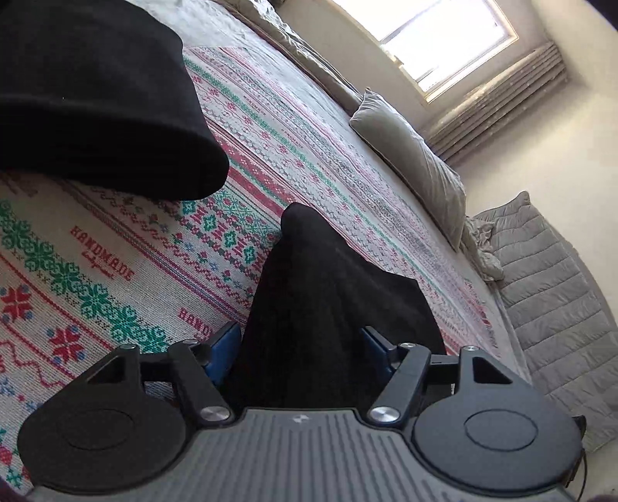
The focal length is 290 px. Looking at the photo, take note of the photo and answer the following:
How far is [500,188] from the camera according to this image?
1968 mm

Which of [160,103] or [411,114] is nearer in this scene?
[160,103]

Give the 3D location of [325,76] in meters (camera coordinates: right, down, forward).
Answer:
(0.095, -0.721, 0.932)

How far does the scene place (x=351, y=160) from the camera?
545 millimetres

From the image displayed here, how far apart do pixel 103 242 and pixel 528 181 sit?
8.584 feet

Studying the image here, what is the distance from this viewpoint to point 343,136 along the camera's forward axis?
0.66 meters

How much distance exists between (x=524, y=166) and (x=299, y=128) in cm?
245.7

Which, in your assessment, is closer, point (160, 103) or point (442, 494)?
point (442, 494)

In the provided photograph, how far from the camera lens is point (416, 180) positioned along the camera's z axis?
0.93 metres

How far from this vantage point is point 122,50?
5.04 inches

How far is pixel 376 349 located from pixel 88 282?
0.448ft

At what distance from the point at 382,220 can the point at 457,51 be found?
2672mm

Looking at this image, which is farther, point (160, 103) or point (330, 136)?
point (330, 136)

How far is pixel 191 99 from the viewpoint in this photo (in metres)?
0.17

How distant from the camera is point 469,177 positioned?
2334 millimetres

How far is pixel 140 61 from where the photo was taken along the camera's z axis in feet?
0.46

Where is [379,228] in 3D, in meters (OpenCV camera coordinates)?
(0.128, -0.060, 0.459)
